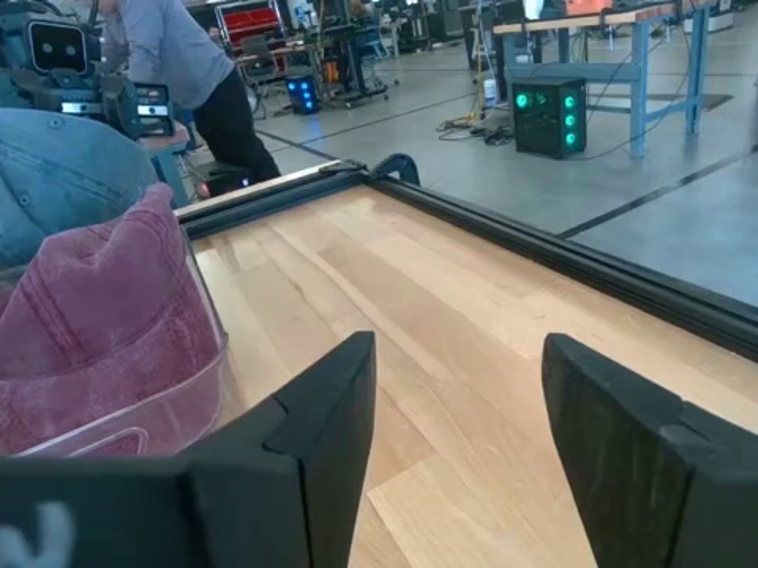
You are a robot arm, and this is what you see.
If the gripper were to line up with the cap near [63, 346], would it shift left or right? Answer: left
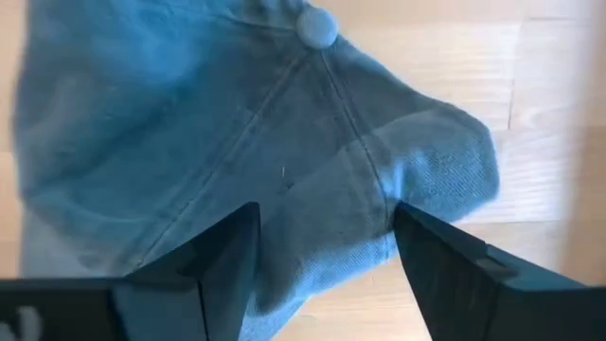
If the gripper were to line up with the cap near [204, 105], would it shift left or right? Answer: left
